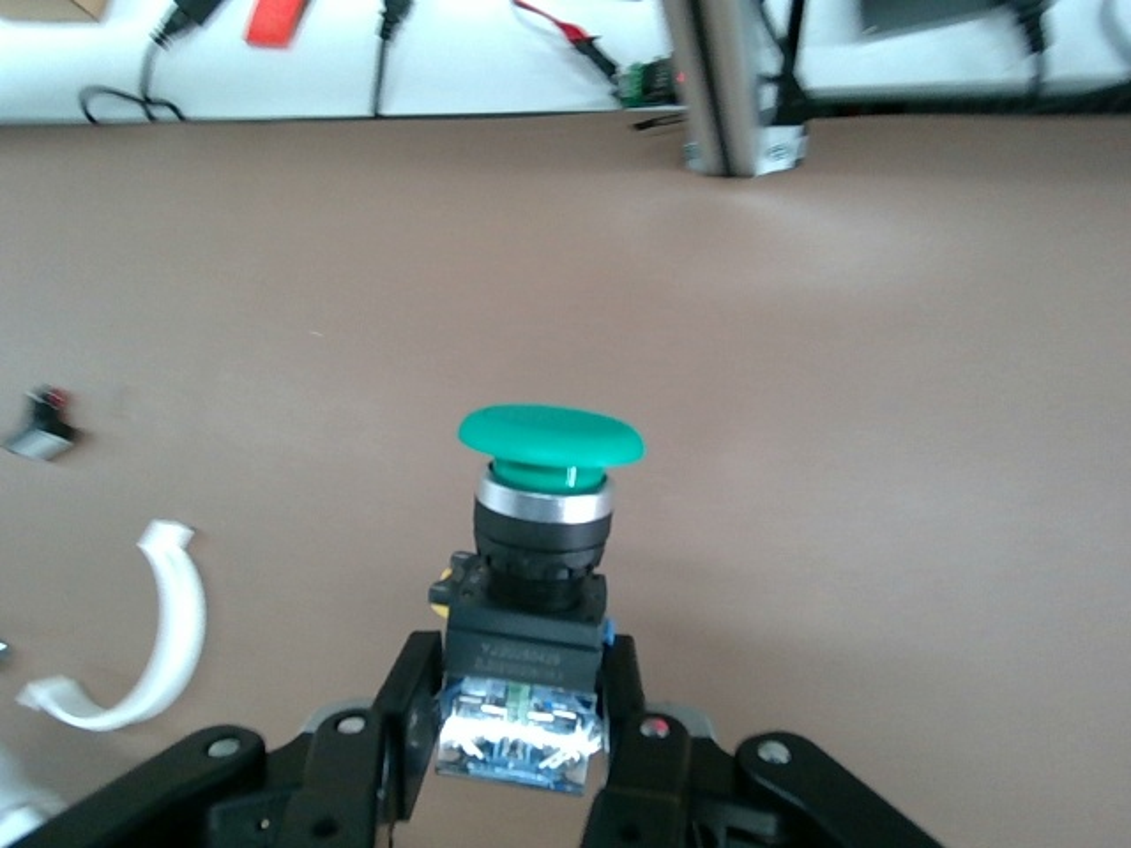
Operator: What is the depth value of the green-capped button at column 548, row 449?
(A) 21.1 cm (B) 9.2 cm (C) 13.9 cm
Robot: C
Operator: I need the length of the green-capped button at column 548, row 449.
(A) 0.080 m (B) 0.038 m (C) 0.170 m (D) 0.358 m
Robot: B
